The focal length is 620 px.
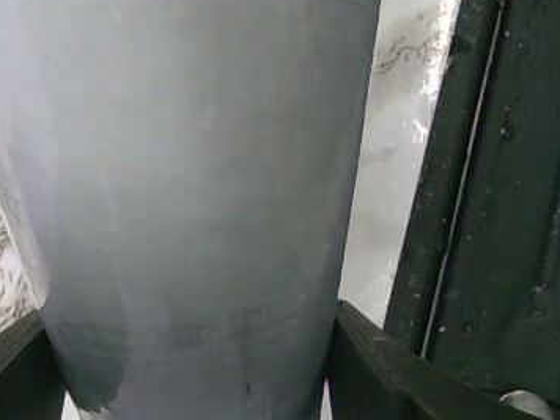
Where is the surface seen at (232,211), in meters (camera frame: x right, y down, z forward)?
(-0.007, 0.000, 0.088)

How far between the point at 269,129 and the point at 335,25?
0.02 metres

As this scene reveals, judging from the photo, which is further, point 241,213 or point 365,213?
point 365,213

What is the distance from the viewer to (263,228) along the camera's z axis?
92mm

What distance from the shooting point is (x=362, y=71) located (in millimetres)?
95

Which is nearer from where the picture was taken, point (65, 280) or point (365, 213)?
point (65, 280)

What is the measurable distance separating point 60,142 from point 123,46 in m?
0.02

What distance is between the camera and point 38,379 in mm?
115

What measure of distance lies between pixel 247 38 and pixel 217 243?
30 mm

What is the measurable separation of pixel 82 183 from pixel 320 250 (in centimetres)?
4.2

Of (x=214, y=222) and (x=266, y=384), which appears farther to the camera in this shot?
(x=266, y=384)

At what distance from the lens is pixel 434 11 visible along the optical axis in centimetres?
31.7

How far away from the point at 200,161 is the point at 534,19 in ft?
0.94

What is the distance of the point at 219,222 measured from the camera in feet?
0.29

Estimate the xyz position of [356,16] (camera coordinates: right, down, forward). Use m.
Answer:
(0.010, -0.027, 0.087)

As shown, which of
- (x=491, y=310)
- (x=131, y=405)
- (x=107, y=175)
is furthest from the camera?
(x=491, y=310)

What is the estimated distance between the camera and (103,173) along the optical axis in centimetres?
8.1

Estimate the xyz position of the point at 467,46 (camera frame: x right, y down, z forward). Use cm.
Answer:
(9.2, -8.1, 31.8)

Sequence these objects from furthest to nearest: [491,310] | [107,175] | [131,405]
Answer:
[491,310]
[131,405]
[107,175]

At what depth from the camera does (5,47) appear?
7.3cm

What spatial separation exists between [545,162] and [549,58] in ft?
0.17

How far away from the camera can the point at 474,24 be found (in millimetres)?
318

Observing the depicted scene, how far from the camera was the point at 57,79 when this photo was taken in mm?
74
